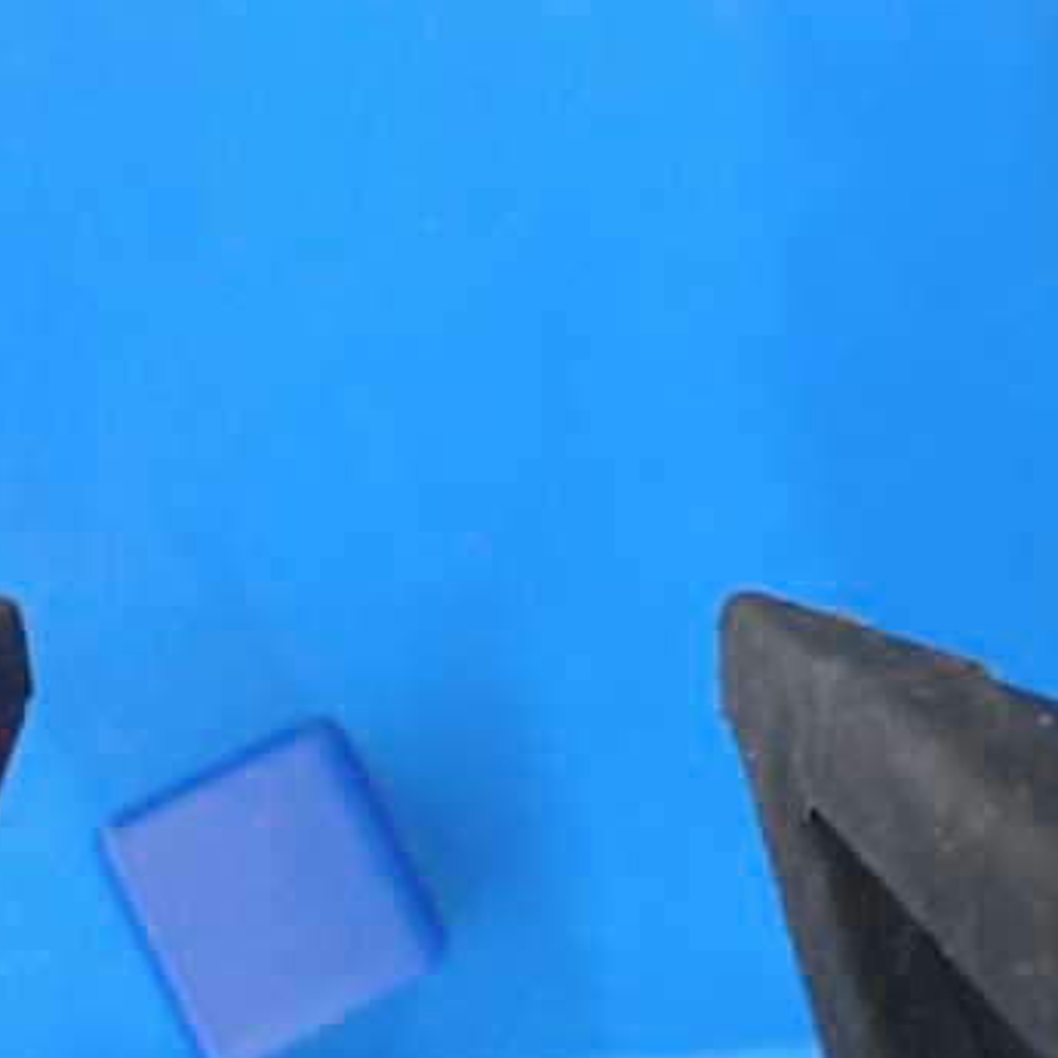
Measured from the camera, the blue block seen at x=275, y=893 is 30.3 centimeters away.
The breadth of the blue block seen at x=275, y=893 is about 4.0 centimeters.
